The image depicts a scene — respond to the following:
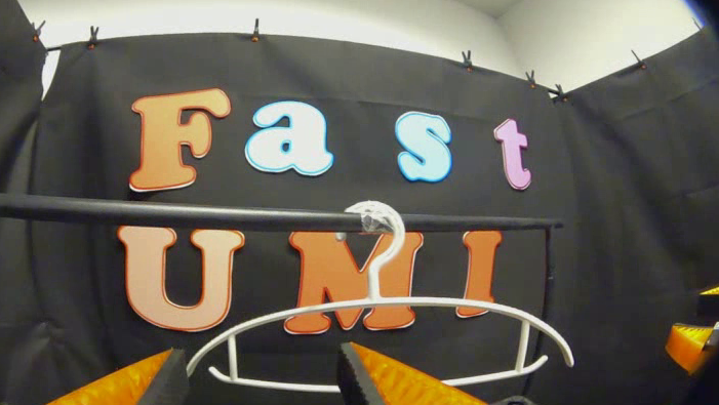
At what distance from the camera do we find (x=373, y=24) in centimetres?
148.6

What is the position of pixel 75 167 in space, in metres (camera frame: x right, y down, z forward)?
(-0.745, -0.111, 0.626)

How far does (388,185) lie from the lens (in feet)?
2.889

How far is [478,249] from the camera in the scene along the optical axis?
0.882 meters

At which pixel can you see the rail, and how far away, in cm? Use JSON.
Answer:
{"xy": [180, 213], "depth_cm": 18.7}

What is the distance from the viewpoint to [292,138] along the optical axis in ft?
2.771

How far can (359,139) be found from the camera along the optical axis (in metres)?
0.896

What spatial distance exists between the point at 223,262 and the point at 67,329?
18.14 inches

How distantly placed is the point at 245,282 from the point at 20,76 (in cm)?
100.7

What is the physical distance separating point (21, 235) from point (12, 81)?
54.6cm

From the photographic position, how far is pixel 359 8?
58.09 inches

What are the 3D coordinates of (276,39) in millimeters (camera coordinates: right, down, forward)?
(-229, -594, 904)

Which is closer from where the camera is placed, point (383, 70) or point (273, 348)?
point (273, 348)

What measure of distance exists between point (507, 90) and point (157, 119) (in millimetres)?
1145

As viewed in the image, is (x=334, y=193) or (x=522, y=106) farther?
(x=522, y=106)

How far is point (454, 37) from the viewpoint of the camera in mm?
1735

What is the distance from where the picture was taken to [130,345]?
596 millimetres
